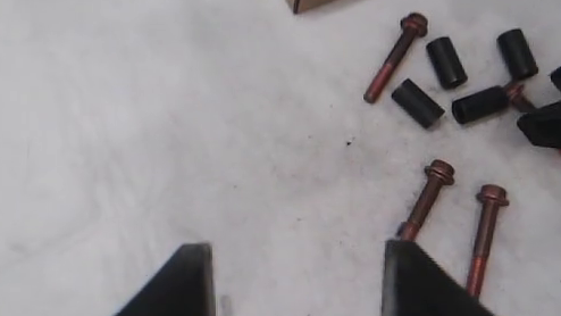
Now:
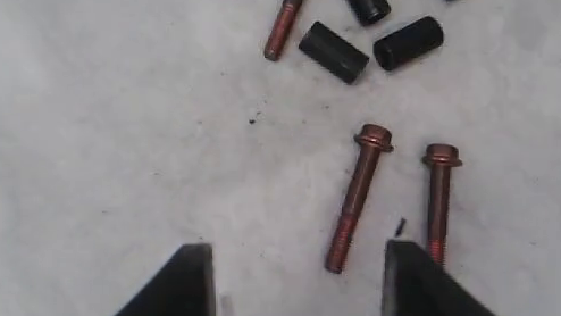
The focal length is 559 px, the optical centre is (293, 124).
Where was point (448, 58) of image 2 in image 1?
[508, 122]
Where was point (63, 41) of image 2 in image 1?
[226, 66]
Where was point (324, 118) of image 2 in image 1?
[403, 151]
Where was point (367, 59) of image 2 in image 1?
[442, 112]
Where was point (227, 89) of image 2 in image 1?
[334, 117]
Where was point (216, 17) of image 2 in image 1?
[334, 66]
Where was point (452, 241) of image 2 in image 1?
[493, 265]
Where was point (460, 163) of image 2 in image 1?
[507, 202]
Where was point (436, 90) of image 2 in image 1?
[496, 145]
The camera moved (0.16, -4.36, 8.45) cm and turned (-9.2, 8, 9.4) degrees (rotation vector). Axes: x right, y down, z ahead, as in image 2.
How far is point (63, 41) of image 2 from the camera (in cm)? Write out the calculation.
In image 1: (226, 66)
Lens distortion: small
With the camera's turn undone = (226, 66) rotated by (9.2, -8, -9.4) degrees = (125, -11)
Shift in x = 125 - 63 = 62 px
Pixels from centre = 125 - 293 = -168 px
Depth = (focal length * move right - pixels from centre * move ahead) / shift = (559 * 0.16 - (-168) * 8.45) / 62 = (89.44 - (-1419.6)) / 62 = 1509.04 / 62 = 24.3 cm
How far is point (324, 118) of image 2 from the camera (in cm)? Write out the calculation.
In image 1: (403, 151)
Lens distortion: small
With the camera's turn undone = (403, 151) rotated by (9.2, -8, -9.4) degrees = (320, 50)
Shift in y = 50 - 118 = -68 px
Pixels from centre = 50 - 124 = -74 px
Depth = (focal length * move down - pixels from centre * move ahead) / shift = (559 * (-4.36) - (-74) * 8.45) / (-68) = (-2437.24 - (-625.3)) / (-68) = -1811.94 / (-68) = 26.6 cm
